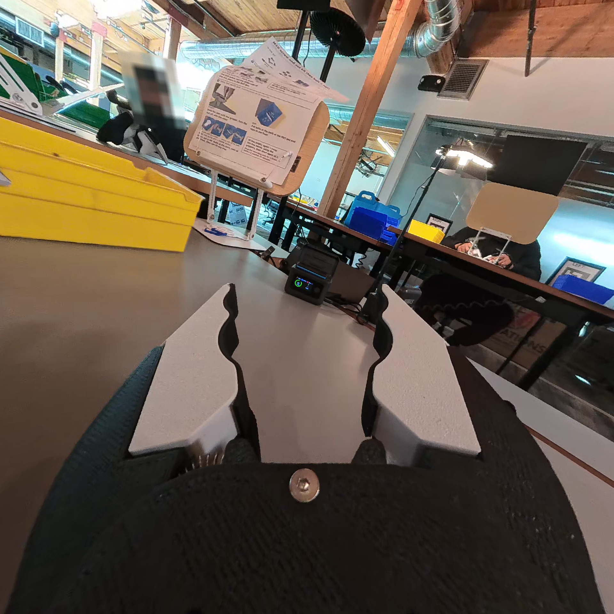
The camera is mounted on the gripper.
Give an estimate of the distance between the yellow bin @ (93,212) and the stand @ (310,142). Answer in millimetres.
It's about 467 mm.

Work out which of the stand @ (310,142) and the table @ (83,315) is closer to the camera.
It looks like the table is nearer.

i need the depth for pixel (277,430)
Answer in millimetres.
Its depth is about 195 mm.

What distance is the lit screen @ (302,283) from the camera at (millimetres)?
About 460 mm.

